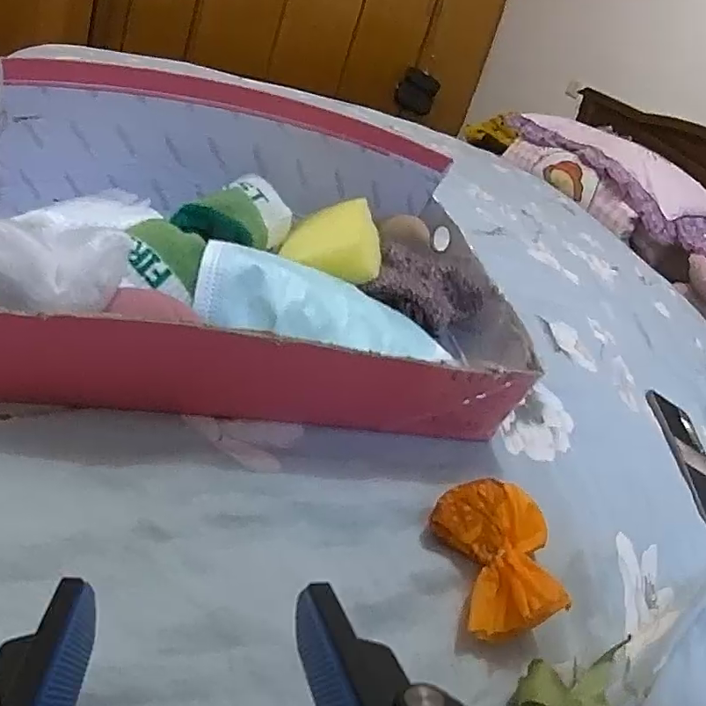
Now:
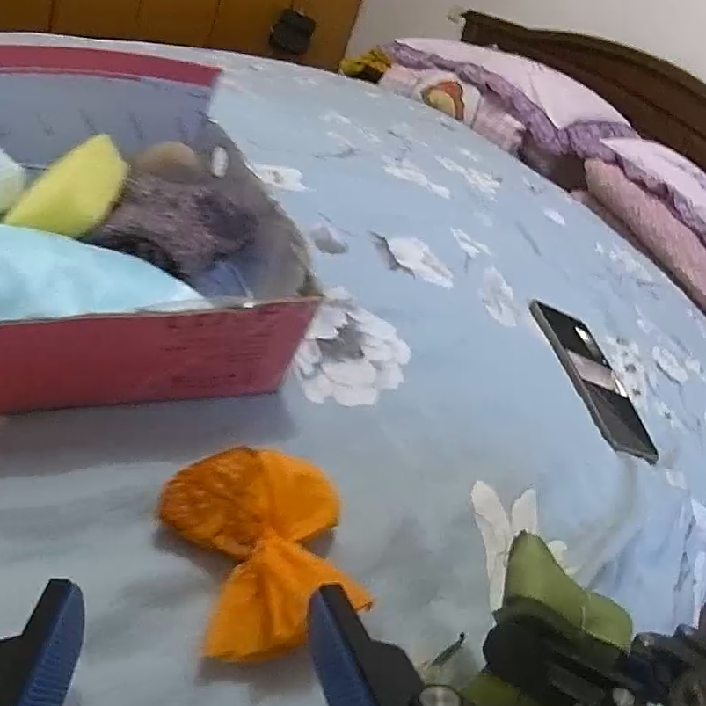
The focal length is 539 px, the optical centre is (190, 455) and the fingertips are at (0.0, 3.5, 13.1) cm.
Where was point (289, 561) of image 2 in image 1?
[528, 566]
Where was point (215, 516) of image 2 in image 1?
[475, 527]
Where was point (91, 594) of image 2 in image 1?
[385, 579]
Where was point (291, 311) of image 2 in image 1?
[522, 380]
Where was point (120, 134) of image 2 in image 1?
[369, 199]
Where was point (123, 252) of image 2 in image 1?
[390, 307]
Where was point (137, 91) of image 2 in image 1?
[384, 164]
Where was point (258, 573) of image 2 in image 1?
[501, 574]
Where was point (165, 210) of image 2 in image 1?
[420, 278]
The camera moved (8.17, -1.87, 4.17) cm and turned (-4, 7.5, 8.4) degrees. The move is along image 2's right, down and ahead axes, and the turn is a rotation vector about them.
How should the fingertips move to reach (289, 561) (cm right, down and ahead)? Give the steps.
In image 1: (528, 566)
Lens distortion: too large to triangulate
Depth: about 15.5 cm
Right of the camera = (x - centre x) * depth / focal length = (289 - 190) * 15.5 / 539 = 2.8 cm
Down from the camera = (y - centre y) * depth / focal length = (561 - 455) * 15.5 / 539 = 3.0 cm
From the fingertips = (right, down, depth) - fingertips = (2.8, 3.0, 15.5) - (0.0, 3.5, 13.1) = (2.8, -0.5, 2.4) cm
Would closing now pinch that exact spot? no
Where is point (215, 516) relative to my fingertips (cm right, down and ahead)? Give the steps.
In image 1: (475, 527)
Lens distortion: too large to triangulate
Depth: about 16.4 cm
Right of the camera = (x - centre x) * depth / focal length = (215 - 190) * 16.4 / 539 = 0.8 cm
Down from the camera = (y - centre y) * depth / focal length = (516 - 455) * 16.4 / 539 = 1.9 cm
From the fingertips = (right, down, depth) - fingertips = (0.8, 1.9, 16.4) - (0.0, 3.5, 13.1) = (0.8, -1.6, 3.3) cm
Would closing now pinch that exact spot? no
